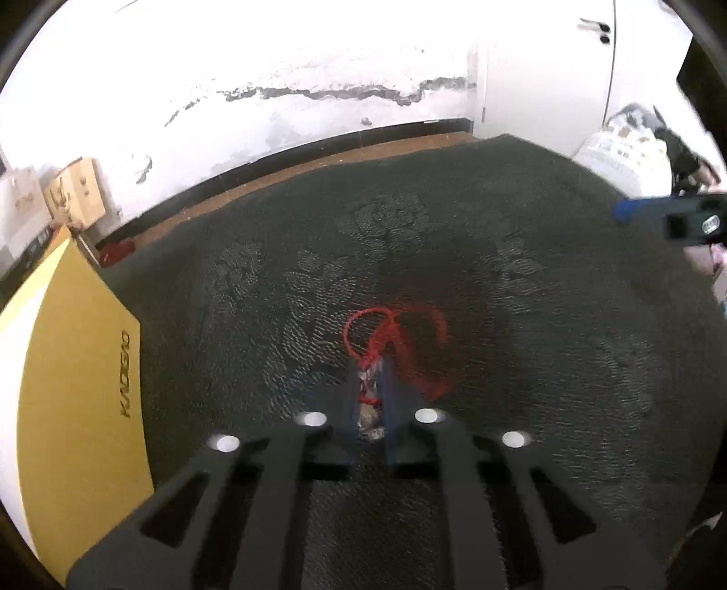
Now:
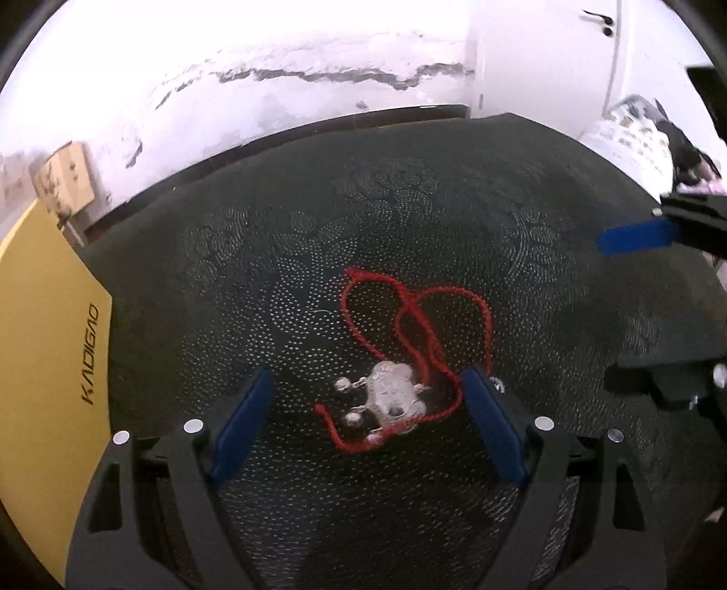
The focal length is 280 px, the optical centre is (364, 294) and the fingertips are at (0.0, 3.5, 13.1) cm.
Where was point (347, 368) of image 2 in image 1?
[347, 389]
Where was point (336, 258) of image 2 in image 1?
[337, 295]
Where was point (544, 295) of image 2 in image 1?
[518, 326]
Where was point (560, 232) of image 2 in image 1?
[542, 262]
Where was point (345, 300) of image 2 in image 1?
[345, 333]
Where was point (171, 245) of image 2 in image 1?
[191, 278]
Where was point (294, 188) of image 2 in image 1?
[300, 226]
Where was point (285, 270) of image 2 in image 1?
[294, 305]
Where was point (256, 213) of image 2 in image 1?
[268, 250]
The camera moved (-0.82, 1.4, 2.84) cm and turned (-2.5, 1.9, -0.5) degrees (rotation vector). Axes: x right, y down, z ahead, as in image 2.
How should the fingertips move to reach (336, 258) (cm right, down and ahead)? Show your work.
Same point in image 1: (337, 295)
Lens distortion: small
With the camera's turn undone = (337, 295) rotated by (2.5, -1.9, 0.5) degrees = (328, 282)
Parallax in y = 282 − 258 = 24 px
Pixels from centre = 282 − 294 = -12 px
Depth = (focal length × move down − pixels from centre × move ahead) / parallax = (280 × 1.4 − (-12) × 2.84) / 24 = (392 − (-34.08)) / 24 = 426.08 / 24 = 17.8 cm
Right of the camera = (x − centre x) × depth / focal length = (336 − 364) × 17.8 / 280 = -1.8 cm
Down from the camera = (y − centre y) × depth / focal length = (258 − 294) × 17.8 / 280 = -2.3 cm
From the fingertips = (right, down, depth) − fingertips = (-1.8, -2.3, 17.8) − (0.0, 3.5, 13.1) = (-1.8, -5.8, 4.7) cm
Between the fingers? no
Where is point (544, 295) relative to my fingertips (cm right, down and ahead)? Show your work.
Same point in image 1: (518, 326)
Lens distortion: too large to triangulate
Estimated depth ≈ 14.5 cm
Right of the camera ≈ 11.0 cm
Down from the camera ≈ 0.1 cm
From the fingertips = (right, down, depth) − fingertips = (11.0, 0.1, 14.5) − (0.0, 3.5, 13.1) = (11.0, -3.4, 1.4) cm
Between the fingers? no
